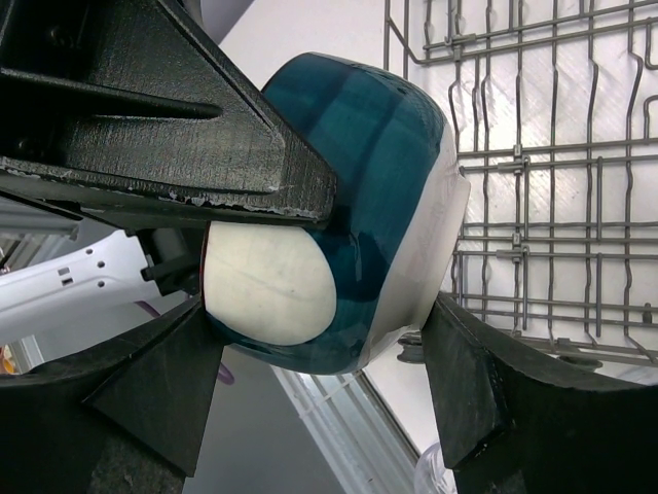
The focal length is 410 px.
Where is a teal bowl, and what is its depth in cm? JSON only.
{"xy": [379, 154], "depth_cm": 10.3}
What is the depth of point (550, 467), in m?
0.061
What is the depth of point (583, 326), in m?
0.355
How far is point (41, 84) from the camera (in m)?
0.091
